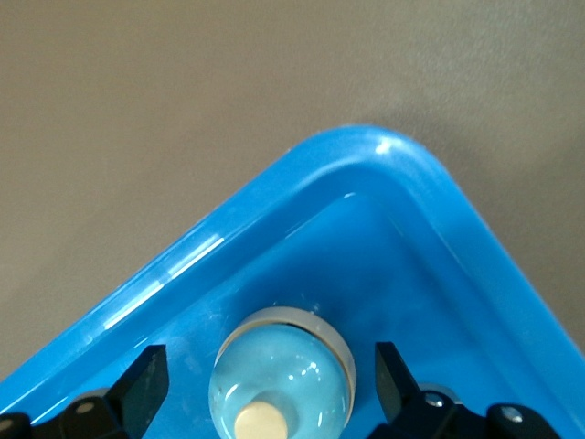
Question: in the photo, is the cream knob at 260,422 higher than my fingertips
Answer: No.

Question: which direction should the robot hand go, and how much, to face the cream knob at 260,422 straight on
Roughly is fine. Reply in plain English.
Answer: Translate 0cm to the left and 1cm down.

